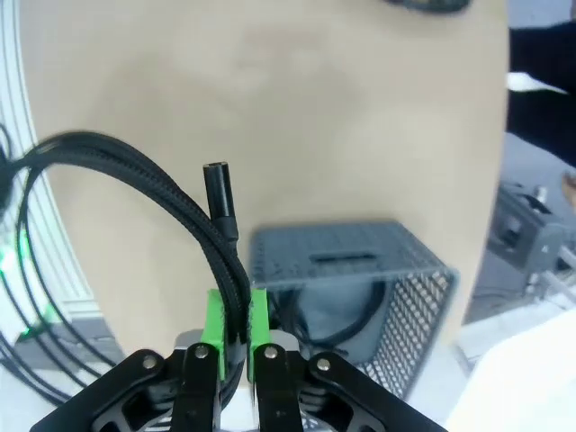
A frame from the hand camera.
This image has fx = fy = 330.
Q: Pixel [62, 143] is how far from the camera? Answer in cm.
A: 11.1 centimetres
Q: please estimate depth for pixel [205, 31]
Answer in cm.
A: 28.3 centimetres
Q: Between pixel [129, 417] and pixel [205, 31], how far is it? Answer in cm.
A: 32.6 centimetres
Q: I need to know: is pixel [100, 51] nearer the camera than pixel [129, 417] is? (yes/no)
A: No
